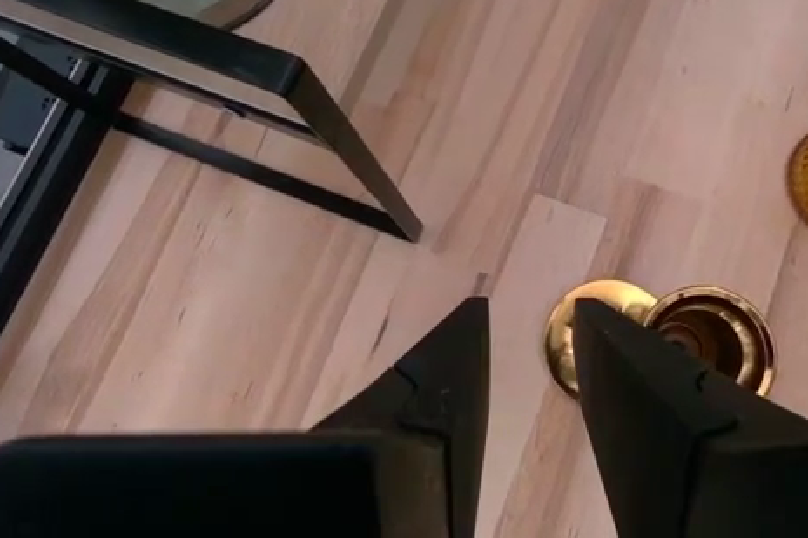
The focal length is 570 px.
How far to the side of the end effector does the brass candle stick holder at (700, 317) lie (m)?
Maybe 0.044 m right.

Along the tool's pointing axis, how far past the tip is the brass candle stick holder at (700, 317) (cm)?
I'd say 2.9 cm.

